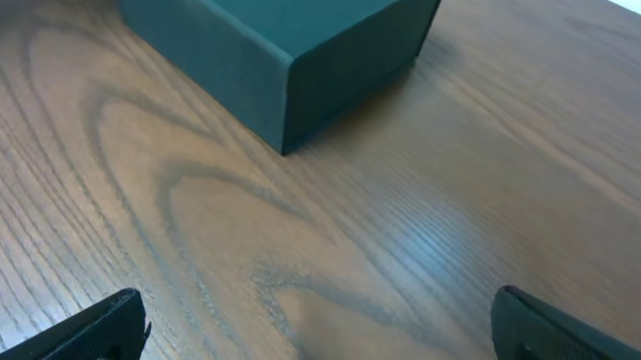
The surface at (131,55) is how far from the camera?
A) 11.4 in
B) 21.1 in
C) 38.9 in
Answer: A
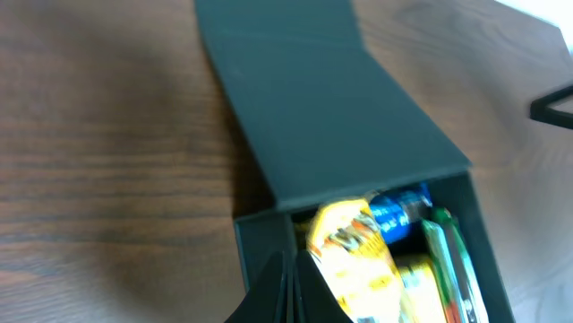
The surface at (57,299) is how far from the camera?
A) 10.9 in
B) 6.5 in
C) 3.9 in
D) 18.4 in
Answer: B
